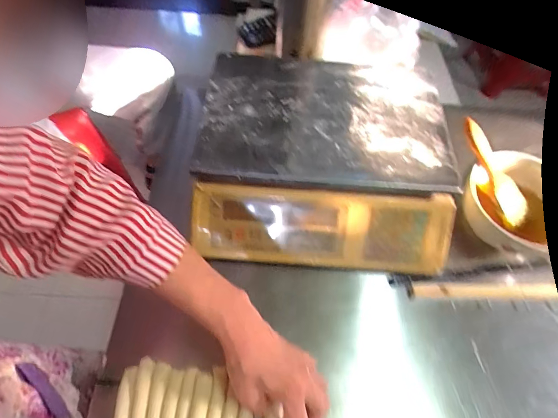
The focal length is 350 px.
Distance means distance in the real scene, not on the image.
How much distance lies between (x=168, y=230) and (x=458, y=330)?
1.241 feet

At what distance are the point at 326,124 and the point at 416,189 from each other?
14.5cm

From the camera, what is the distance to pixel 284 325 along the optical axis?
46.2 centimetres

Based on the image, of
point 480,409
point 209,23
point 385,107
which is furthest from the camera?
point 209,23

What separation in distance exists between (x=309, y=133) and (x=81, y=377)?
0.44m

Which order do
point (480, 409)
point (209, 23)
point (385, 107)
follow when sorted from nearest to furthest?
point (480, 409) < point (385, 107) < point (209, 23)

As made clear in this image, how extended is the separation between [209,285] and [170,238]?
59 millimetres

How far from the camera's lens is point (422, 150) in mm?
456

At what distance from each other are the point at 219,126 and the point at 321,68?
202mm

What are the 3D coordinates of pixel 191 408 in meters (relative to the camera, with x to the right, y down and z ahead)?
(-0.095, 0.217, 0.378)

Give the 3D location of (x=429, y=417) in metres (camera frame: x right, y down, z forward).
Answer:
(0.180, 0.249, 0.416)

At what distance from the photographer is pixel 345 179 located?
434 millimetres

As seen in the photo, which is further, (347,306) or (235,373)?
(347,306)

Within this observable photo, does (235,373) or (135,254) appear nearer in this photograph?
(135,254)

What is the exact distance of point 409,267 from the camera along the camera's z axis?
47.0cm

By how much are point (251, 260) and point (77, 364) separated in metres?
0.27

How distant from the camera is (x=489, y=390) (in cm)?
41.7

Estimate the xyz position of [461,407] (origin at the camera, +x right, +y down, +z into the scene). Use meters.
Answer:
(0.218, 0.237, 0.415)

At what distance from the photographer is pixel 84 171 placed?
28.8 cm

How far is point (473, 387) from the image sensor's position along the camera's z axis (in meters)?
0.42

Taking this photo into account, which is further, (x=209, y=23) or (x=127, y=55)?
(x=209, y=23)

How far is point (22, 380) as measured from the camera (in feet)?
1.13

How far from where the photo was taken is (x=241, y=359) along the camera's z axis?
335mm
